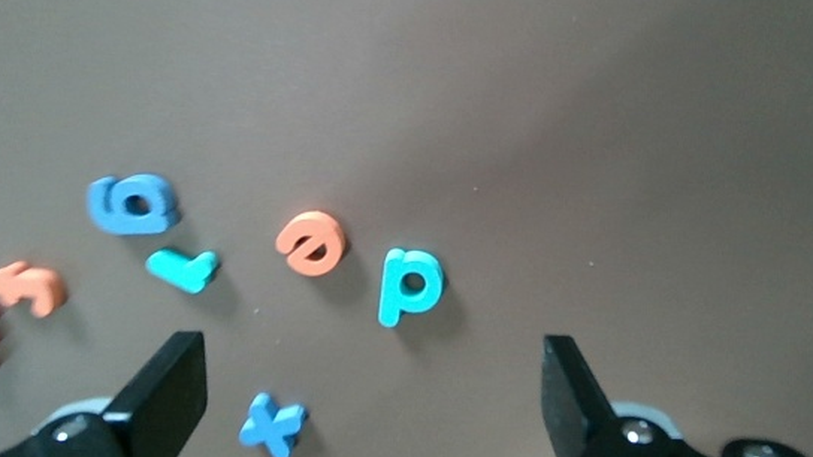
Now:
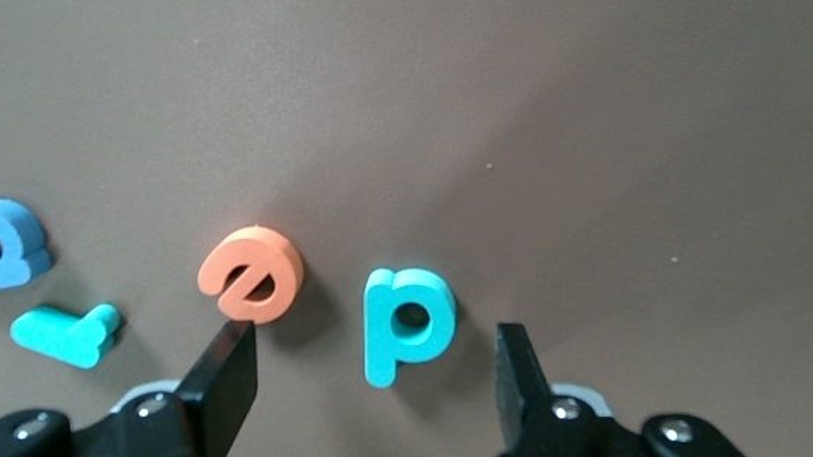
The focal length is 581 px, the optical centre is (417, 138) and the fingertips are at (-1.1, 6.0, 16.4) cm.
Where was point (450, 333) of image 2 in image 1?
[438, 295]
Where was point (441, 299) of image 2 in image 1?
[434, 272]
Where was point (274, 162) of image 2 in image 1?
[334, 170]
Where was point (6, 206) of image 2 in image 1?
[155, 180]
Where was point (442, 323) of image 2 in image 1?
[434, 288]
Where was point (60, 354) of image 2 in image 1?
[176, 282]
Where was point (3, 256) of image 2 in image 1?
[150, 212]
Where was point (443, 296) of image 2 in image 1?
[435, 270]
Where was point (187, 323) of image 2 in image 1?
[263, 270]
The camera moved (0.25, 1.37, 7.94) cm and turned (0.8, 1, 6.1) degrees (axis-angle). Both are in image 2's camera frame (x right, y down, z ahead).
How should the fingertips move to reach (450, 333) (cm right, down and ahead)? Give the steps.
Match in image 1: (438, 295)
Lens distortion: small
With the camera's turn undone = (438, 295) rotated by (-0.8, -1, -6.1) degrees = (445, 301)
Shift in y = 301 - 333 = -32 px
Pixels from centre = 301 - 138 = 163 px
Depth = (focal length * move down - pixels from centre * move ahead) / shift = (581 * 1.37 - 163 * 7.94) / (-32) = (795.97 - 1294.22) / (-32) = -498.25 / (-32) = 15.6 cm
Right of the camera = (x - centre x) * depth / focal length = (450 - 417) * 15.6 / 581 = 0.9 cm
Down from the camera = (y - centre y) * depth / focal length = (333 - 138) * 15.6 / 581 = 5.2 cm
From the fingertips = (right, down, depth) - fingertips = (0.9, 5.2, 15.6) - (-1.1, 6.0, 16.4) = (2.0, -0.8, -0.8) cm
Is that point where the fingertips would close? yes
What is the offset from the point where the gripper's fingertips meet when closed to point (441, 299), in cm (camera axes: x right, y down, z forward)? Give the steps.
Match in image 1: (434, 272)
Lens distortion: small
With the camera's turn undone = (434, 272) rotated by (-0.8, -1, -6.1) degrees = (439, 278)
Shift in y = 278 - 299 = -21 px
Pixels from centre = 278 - 138 = 140 px
Depth = (focal length * move down - pixels from centre * move ahead) / shift = (581 * 1.37 - 140 * 7.94) / (-21) = (795.97 - 1111.6) / (-21) = -315.63 / (-21) = 15.0 cm
Right of the camera = (x - centre x) * depth / focal length = (441 - 417) * 15.0 / 581 = 0.6 cm
Down from the camera = (y - centre y) * depth / focal length = (299 - 138) * 15.0 / 581 = 4.2 cm
From the fingertips = (right, down, depth) - fingertips = (0.6, 4.2, 15.0) - (-1.1, 6.0, 16.4) = (1.7, -1.8, -1.4) cm
Is that point where the fingertips would close? no
